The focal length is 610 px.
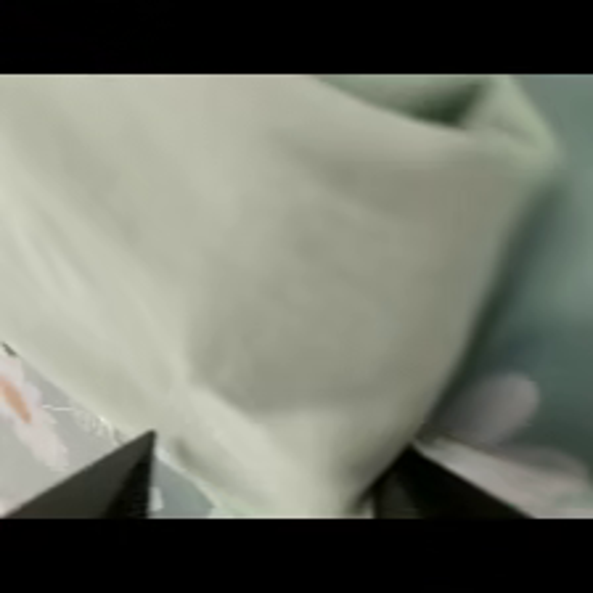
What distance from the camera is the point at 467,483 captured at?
0.493 feet

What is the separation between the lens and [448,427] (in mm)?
155

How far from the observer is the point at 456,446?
155mm

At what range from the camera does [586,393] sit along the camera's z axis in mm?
126

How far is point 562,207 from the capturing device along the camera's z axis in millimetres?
110

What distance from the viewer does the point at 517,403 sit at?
13.5 cm

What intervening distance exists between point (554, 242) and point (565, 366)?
1.09 inches

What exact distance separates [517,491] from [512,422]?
2.3 centimetres

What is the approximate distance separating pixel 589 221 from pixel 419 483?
0.077 meters

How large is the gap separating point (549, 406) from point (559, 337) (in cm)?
1.8

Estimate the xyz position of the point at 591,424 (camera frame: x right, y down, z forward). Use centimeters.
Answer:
(7.0, 2.0, 12.8)

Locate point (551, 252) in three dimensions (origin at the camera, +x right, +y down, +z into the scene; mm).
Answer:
(55, -14, 114)

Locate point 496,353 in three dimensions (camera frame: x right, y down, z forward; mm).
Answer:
(53, 5, 134)

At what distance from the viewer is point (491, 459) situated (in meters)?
0.152

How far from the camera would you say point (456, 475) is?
156mm

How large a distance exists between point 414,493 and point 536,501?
2.9 cm

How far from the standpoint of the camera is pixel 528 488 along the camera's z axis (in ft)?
0.488

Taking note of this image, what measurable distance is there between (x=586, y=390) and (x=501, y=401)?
1.8 centimetres
